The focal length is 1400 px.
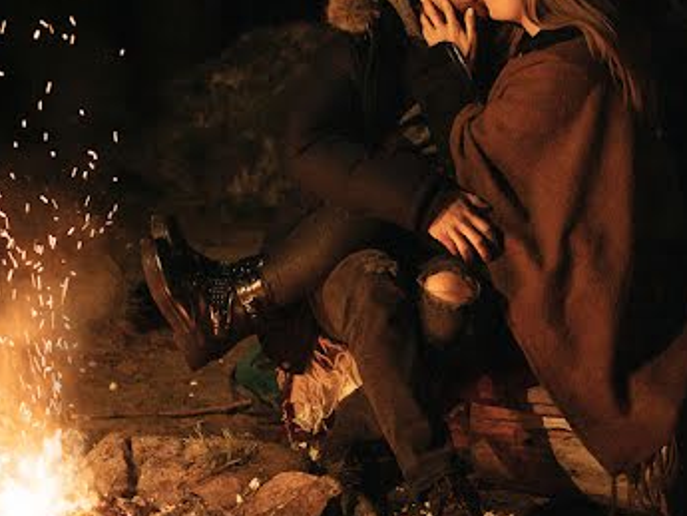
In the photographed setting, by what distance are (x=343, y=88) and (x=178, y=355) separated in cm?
204

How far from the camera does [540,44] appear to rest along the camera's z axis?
173 inches

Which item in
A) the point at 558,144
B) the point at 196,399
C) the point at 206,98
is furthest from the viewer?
the point at 206,98

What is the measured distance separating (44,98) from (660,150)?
19.9 feet

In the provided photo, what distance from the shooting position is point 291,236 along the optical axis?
4747 mm

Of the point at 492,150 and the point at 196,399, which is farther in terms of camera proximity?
the point at 196,399

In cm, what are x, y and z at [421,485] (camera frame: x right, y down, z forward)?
(24, 70, 436)

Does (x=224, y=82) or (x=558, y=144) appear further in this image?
(x=224, y=82)

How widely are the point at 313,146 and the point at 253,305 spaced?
605 mm

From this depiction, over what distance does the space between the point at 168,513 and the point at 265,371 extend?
156cm

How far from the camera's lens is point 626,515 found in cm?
472

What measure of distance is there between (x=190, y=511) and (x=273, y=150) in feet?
14.7

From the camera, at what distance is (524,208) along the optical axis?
4386 mm

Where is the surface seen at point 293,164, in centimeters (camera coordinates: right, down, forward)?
(-17, -31, 468)

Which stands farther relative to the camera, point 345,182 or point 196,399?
point 196,399

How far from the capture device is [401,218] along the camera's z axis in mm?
4431

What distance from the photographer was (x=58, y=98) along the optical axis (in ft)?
31.4

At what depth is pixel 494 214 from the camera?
14.4 ft

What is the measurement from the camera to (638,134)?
436 centimetres

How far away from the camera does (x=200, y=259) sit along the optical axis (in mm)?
4955

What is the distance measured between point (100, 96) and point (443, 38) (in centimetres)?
516

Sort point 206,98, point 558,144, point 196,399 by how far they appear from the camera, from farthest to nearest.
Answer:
point 206,98, point 196,399, point 558,144

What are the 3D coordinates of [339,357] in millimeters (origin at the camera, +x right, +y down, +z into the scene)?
(-15, 355, 5027)
